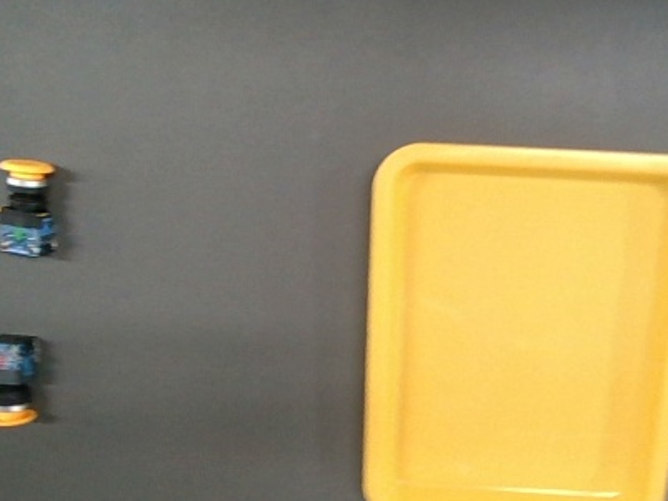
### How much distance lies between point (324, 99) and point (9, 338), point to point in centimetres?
35.7

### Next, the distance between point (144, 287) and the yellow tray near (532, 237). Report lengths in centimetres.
34.4

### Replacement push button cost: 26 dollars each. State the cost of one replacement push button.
One replacement push button costs 26 dollars.

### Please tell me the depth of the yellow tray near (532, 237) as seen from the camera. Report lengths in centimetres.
53.1

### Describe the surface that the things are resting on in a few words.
A plain dark grey surface.

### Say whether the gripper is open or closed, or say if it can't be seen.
The gripper can't be seen in this photo, so there's no telling whether it is open or closed.

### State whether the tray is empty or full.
The part of the tray in view is empty.

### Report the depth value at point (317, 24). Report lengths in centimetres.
53.8

